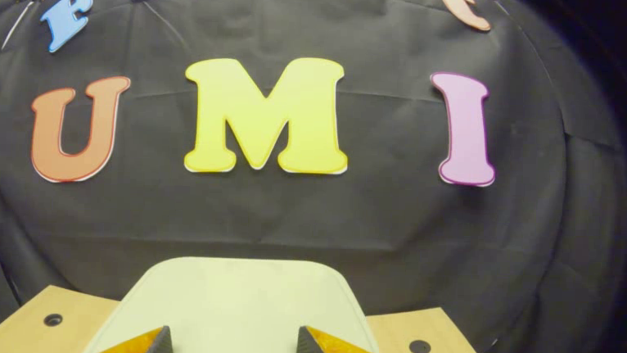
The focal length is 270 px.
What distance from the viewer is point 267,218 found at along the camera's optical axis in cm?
53.9

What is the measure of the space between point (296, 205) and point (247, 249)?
0.506 feet

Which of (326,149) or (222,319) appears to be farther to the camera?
(326,149)

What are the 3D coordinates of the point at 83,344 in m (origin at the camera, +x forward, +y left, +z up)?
(0.253, 0.436, -0.367)

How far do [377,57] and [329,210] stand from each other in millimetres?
415

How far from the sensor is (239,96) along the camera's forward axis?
519mm

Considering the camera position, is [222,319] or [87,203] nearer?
[222,319]

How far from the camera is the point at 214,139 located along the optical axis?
1.691 ft

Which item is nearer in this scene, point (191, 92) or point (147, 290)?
point (147, 290)

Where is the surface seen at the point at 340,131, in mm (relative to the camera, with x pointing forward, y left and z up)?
(542, -59, 107)

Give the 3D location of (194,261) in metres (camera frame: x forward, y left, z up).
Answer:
(0.240, 0.124, -0.101)

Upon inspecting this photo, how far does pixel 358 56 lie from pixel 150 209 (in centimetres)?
61.2

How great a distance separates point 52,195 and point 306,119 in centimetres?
64.9

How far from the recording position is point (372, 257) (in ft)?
1.812

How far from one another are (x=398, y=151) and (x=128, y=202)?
0.607 m

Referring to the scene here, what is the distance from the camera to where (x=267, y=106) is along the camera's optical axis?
0.527 meters

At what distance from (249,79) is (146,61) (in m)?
0.260

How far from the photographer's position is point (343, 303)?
0.645 ft

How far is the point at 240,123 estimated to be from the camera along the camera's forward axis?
522 mm

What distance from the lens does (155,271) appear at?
0.680 ft

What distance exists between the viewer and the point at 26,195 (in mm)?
363
